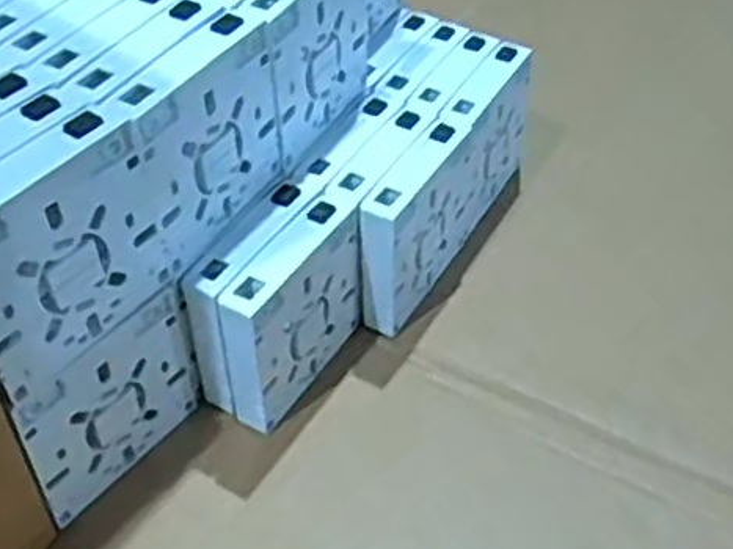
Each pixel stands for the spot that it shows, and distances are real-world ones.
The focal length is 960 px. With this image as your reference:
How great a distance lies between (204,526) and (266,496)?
30 mm

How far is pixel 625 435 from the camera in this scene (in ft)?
1.536

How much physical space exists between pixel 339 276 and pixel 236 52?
0.128 metres

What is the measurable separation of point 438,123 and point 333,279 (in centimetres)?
10.3

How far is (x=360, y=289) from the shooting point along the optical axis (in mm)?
505

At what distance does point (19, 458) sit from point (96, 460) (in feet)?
0.167

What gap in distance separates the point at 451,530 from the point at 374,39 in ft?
0.967

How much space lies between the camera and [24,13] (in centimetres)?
42.5

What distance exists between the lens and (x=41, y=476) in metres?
0.413

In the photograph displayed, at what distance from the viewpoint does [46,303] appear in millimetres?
373

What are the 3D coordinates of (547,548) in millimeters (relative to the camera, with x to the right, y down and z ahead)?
(80, 122, 425)

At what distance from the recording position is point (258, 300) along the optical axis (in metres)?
0.423

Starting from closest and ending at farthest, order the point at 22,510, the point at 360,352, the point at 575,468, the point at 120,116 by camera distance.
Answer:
the point at 120,116
the point at 22,510
the point at 575,468
the point at 360,352

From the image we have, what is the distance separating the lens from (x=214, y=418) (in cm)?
48.1

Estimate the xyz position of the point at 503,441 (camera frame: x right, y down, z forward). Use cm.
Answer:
(6.7, 8.1, 46.7)

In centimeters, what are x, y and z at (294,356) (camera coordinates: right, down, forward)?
(-3.5, 4.0, 47.0)

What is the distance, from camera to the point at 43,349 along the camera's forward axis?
381 millimetres

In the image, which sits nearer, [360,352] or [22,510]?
[22,510]

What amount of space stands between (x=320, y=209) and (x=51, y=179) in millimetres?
144

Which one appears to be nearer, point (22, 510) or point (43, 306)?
point (43, 306)

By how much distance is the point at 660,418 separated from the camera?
46.8cm

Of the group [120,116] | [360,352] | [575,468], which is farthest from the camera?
[360,352]

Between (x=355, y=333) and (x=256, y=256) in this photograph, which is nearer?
(x=256, y=256)
